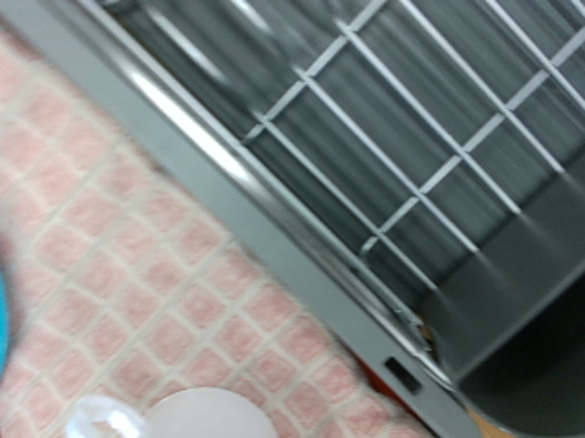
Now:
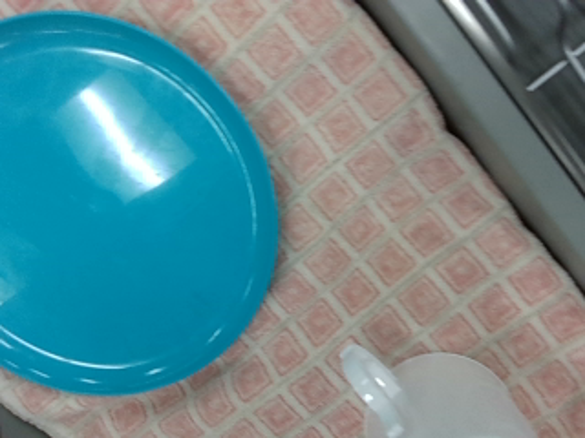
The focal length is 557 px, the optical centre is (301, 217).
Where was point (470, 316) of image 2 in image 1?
[217, 349]
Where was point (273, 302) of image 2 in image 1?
[22, 359]
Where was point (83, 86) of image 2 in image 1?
out of view
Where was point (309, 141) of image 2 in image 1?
[26, 196]
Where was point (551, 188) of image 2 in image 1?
[244, 223]
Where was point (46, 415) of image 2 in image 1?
out of view
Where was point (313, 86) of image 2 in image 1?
[17, 141]
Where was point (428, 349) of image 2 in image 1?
[182, 386]
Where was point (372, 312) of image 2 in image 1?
[120, 358]
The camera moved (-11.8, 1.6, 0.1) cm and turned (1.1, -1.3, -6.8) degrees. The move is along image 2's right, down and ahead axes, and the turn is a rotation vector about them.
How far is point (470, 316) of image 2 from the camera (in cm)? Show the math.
Same point in image 1: (217, 349)
Lens distortion: small
Without the rotation = (217, 349) rotated by (-1.1, 1.3, 6.8) degrees = (214, 350)
Parallax in x = 214 - 470 = -256 px
Pixels from centre = 214 - 301 = -87 px
Depth = (focal length × move right - pixels from centre × move ahead) / parallax = (557 × (-11.8) - (-87) × 0.1) / (-256) = (-6572.6 - (-8.7)) / (-256) = -6563.9 / (-256) = 25.6 cm
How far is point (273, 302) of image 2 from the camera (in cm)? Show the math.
Same point in image 1: (22, 359)
Lens distortion: small
Without the rotation = (22, 359) rotated by (-1.1, 1.3, 6.8) degrees = (21, 336)
Parallax in x = 21 - 273 = -252 px
Pixels from centre = 21 - 301 = -280 px
Depth = (focal length × move right - pixels from centre × move ahead) / parallax = (557 × (-11.8) - (-280) × 0.1) / (-252) = (-6572.6 - (-28)) / (-252) = -6544.6 / (-252) = 26.0 cm
